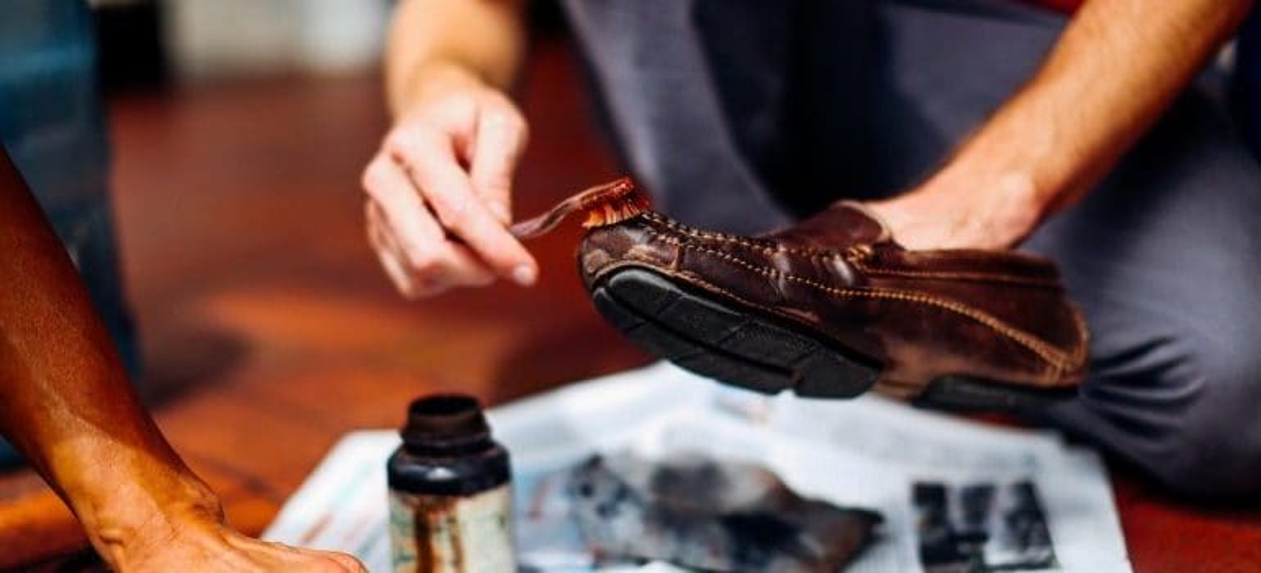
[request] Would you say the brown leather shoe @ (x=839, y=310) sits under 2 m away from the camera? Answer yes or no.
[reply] yes
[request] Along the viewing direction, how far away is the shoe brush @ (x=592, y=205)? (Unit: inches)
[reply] I'd say 45.9 in.
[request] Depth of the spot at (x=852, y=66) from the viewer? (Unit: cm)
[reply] About 161.2 cm from the camera.
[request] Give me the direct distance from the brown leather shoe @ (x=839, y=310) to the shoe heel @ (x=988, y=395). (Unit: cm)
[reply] Around 13.1 cm.
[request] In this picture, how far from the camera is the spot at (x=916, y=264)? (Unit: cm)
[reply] About 125.0 cm from the camera.
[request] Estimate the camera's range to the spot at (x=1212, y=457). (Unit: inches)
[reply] The depth is 54.6 in.
